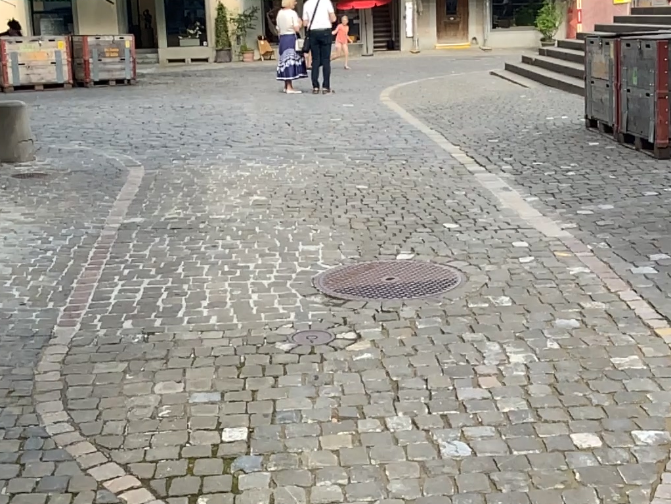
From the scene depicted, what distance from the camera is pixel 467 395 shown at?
3592 mm

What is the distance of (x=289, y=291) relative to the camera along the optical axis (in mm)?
4851

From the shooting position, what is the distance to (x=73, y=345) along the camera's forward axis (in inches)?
165

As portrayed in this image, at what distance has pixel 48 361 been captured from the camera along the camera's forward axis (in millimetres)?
4036

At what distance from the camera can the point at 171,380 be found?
3.83 metres

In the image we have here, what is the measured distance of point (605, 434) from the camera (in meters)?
3.26

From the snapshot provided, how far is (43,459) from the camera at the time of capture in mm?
3211

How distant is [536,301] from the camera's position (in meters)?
4.58

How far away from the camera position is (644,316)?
170 inches

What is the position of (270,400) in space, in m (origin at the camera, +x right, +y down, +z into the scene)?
(-0.22, 0.51, 3.62)
